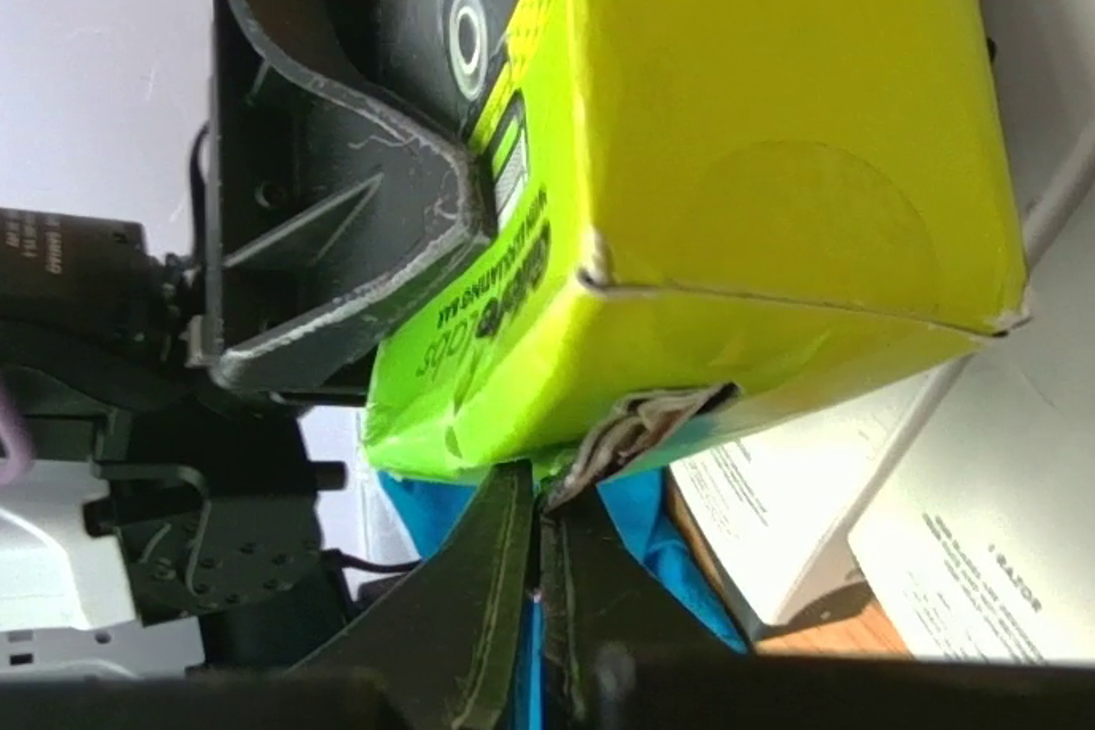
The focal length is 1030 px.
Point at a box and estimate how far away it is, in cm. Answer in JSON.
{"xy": [727, 116], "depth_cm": 10.5}
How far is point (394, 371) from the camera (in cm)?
16.9
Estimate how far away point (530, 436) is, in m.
0.129
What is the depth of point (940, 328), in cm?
10.6
